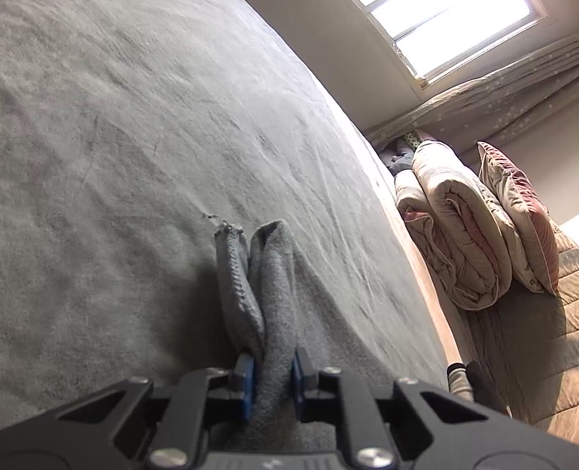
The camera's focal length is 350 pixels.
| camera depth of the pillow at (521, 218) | 98.5 cm |
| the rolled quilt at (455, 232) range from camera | 103.5 cm |
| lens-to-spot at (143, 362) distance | 13.8 cm |
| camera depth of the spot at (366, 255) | 51.8 cm |
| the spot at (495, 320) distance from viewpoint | 110.4 cm |
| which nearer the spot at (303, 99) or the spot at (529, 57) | the spot at (303, 99) |
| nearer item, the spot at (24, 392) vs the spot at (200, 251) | the spot at (24, 392) |
